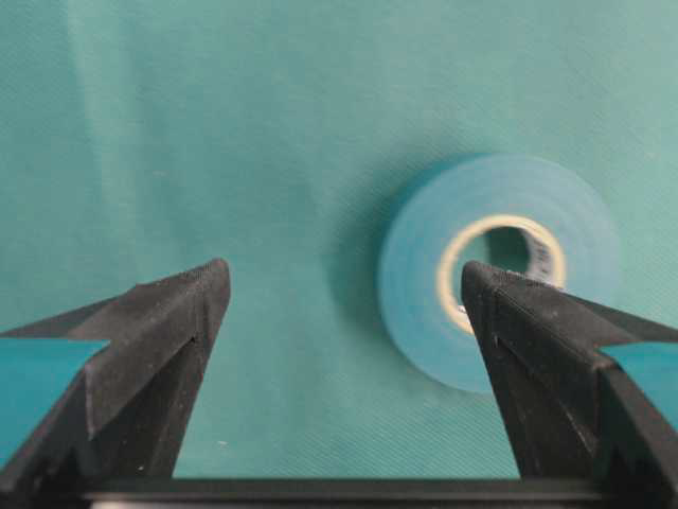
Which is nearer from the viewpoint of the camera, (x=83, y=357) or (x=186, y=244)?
(x=83, y=357)

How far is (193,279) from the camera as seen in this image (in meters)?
0.144

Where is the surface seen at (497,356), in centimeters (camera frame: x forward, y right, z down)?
(14.5, 3.7, 2.3)

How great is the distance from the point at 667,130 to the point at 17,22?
19.7cm

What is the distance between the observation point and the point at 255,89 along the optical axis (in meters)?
0.199

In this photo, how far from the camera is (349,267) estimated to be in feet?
0.691

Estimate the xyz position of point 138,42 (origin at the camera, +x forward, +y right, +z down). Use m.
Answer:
(0.192, -0.054, -0.059)

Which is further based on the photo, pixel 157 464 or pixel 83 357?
pixel 157 464

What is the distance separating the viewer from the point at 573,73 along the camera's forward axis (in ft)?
0.678

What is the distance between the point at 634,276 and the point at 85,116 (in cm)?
17.7

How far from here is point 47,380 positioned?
9.3cm

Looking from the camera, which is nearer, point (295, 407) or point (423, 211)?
point (423, 211)

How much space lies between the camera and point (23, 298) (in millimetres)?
201

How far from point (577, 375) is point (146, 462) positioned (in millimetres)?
78

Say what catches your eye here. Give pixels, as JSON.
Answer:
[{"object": "pale hollow core", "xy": [452, 261]}]

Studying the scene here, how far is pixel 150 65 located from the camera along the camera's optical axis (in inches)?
7.64

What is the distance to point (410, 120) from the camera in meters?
0.205
